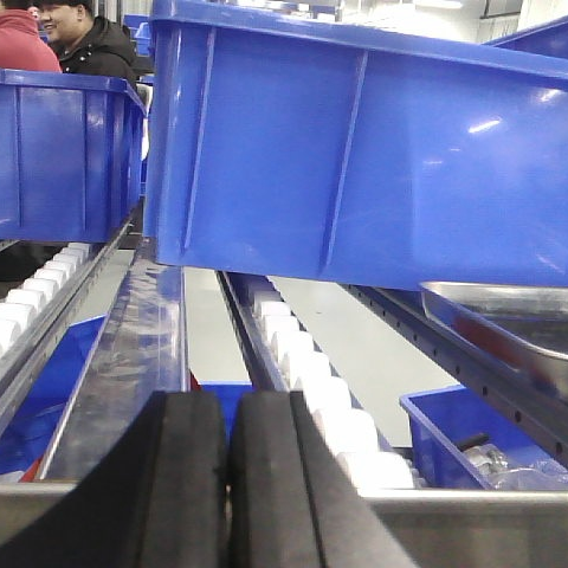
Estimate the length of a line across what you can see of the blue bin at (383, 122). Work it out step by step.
Real size ≈ 17.0 cm
Edge pixels: (367, 284), (393, 33)
Apparent size = √((393 − 367)² + (284 − 33)²) = 252 px
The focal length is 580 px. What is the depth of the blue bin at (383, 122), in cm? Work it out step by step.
Distance from the camera = focal length × real size / apparent size = 580 × 17.0 / 252 = 39.1 cm
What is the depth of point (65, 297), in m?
0.493
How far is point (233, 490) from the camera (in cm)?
7.9
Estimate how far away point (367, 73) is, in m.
0.385
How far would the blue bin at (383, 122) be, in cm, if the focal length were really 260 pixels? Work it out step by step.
Distance from the camera = focal length × real size / apparent size = 260 × 17.0 / 252 = 17.5 cm
